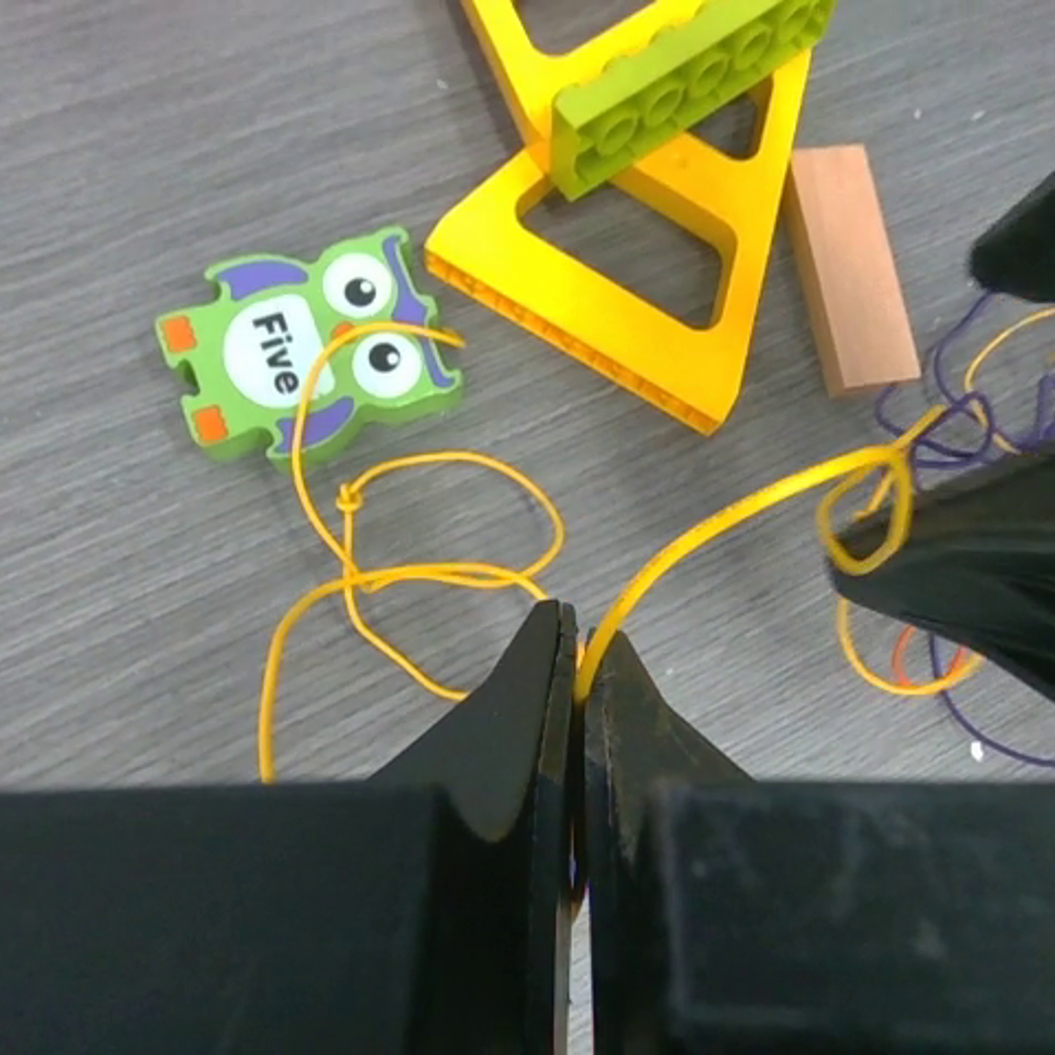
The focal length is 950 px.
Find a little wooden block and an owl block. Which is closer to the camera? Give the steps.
Little wooden block: pixel (829, 207), depth: about 28.5 cm
Owl block: pixel (240, 341), depth: about 24.3 cm
Compare the depths: 24.3 < 28.5
Answer: owl block
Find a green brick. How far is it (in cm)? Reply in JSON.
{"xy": [713, 56], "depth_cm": 25.1}
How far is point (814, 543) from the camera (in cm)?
28.1
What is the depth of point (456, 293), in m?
0.27
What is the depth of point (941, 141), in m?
0.31
